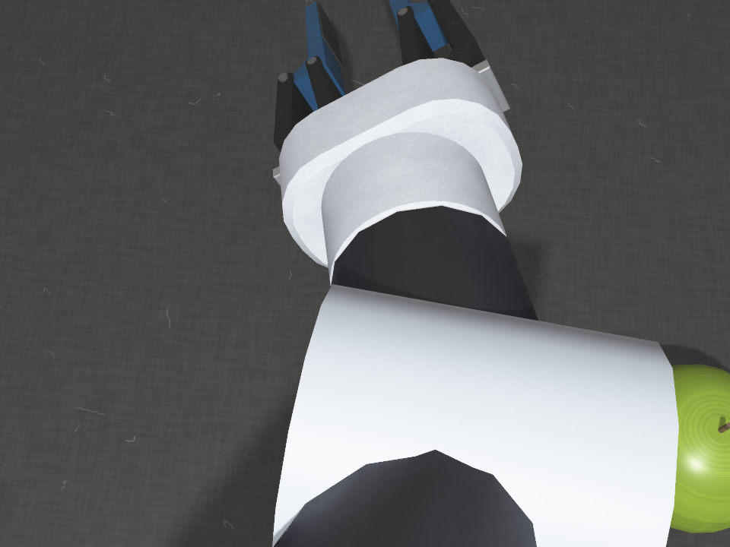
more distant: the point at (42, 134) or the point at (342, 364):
The point at (42, 134).
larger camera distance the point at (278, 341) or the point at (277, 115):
The point at (278, 341).
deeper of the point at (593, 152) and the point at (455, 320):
The point at (593, 152).
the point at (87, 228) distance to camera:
51.3 cm.
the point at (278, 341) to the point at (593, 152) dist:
21.9 cm.
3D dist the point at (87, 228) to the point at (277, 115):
18.8 cm.
